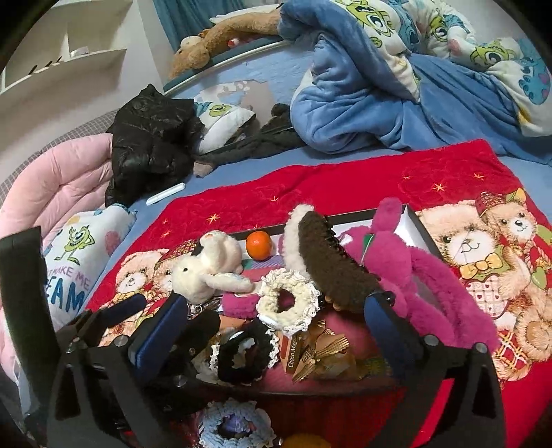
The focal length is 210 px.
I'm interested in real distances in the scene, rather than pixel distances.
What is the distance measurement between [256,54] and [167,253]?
978mm

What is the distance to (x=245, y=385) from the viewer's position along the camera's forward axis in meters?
0.142

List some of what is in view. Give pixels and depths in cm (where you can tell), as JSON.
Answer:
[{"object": "pale blue scrunchie", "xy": [230, 427]}, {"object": "cream lace scrunchie", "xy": [288, 300]}, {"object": "pink plush rabbit", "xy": [407, 276], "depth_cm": 15.1}]

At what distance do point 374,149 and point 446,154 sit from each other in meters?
0.218

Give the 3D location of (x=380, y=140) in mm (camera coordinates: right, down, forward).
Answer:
(293, -262, 501)

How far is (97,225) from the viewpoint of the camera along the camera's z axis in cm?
47.0

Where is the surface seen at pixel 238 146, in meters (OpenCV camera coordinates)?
(-0.143, -0.340, 0.773)

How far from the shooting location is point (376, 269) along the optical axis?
15.8 centimetres

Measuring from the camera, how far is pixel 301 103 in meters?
0.539

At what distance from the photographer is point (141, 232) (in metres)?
0.528

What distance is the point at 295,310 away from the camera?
0.144m

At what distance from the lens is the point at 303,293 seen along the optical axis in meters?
0.152

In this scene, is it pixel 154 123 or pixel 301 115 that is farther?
pixel 154 123

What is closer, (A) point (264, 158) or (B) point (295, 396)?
(B) point (295, 396)

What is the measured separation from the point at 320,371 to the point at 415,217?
206 mm

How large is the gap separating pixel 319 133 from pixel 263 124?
24.45 inches

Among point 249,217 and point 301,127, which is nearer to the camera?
point 249,217

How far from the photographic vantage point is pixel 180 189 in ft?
2.330
